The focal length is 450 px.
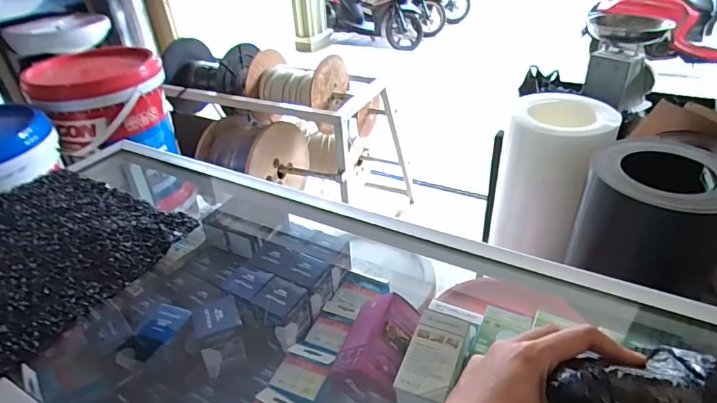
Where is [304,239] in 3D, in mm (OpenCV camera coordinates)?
(-76, 55, 636)

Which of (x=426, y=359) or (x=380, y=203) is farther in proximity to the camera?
(x=380, y=203)

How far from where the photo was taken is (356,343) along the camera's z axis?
505 mm

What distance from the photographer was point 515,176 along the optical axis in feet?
3.335

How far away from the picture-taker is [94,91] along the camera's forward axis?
113.0 centimetres

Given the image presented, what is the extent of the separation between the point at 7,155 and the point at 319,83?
0.863m

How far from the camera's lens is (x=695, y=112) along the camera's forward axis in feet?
3.860

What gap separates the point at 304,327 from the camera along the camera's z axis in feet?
1.892

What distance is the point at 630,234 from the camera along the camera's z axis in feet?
2.472

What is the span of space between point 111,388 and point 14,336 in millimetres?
153

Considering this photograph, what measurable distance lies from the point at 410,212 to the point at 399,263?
1367 mm

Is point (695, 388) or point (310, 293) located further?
point (310, 293)

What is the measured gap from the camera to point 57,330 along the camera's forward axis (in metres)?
0.446

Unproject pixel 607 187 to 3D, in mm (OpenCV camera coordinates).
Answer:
(423, -23, 758)

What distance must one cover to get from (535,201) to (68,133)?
1123mm

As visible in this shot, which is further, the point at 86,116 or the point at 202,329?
the point at 86,116

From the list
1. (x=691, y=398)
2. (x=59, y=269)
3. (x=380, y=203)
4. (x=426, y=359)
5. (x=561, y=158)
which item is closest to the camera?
(x=691, y=398)

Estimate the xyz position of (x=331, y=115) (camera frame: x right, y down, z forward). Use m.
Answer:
(-0.089, -0.282, 1.462)

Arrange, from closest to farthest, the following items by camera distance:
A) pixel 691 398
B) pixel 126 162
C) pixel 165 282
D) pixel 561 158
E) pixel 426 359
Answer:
pixel 691 398
pixel 426 359
pixel 165 282
pixel 126 162
pixel 561 158

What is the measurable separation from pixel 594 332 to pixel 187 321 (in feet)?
1.445

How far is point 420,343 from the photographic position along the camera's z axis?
0.483 metres

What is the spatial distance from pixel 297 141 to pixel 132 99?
639 mm

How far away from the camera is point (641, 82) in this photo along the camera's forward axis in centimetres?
164.0
